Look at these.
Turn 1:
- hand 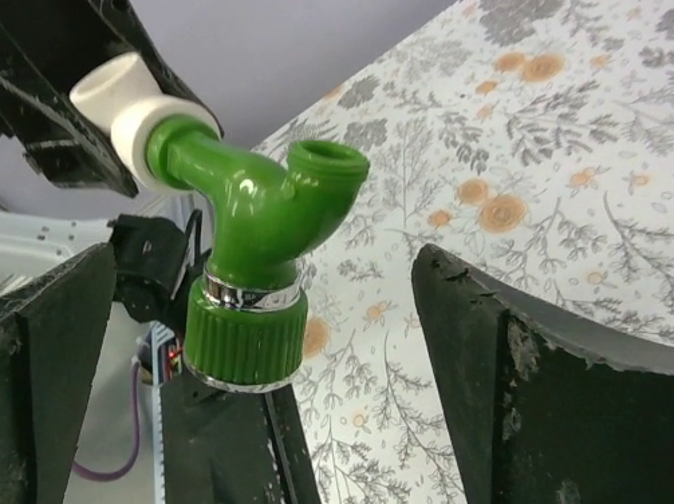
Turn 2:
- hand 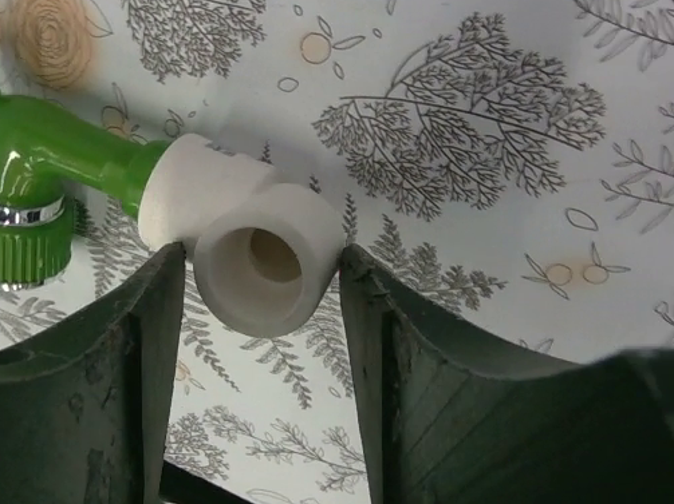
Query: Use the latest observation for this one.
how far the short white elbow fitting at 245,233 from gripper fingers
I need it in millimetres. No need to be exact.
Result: approx. 8 millimetres
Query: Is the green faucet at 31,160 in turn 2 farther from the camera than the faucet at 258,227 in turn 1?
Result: yep
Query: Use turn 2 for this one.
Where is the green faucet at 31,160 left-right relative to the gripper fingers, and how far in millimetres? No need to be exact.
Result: left 73 millimetres
